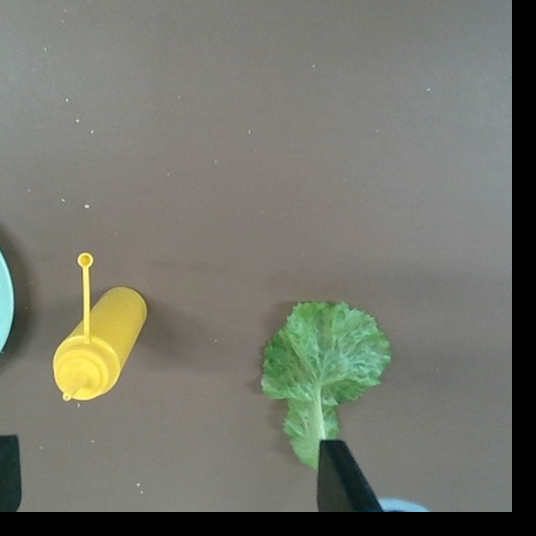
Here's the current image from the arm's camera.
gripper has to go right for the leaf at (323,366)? yes
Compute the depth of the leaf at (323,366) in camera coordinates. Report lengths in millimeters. 478 mm
